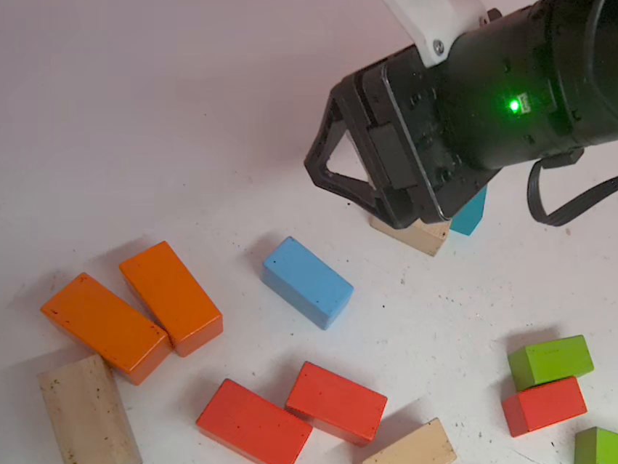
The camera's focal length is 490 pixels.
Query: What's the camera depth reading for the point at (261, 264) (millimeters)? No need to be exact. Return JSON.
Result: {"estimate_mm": 362}
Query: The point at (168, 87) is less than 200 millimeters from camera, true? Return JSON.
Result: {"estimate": false}
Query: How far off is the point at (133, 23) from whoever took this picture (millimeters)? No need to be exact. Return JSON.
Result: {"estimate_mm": 471}
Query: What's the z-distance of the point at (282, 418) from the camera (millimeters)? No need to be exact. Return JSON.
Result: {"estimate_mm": 306}
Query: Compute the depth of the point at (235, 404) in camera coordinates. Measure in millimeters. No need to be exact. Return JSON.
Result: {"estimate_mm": 309}
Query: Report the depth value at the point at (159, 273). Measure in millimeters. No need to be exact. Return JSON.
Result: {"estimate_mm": 343}
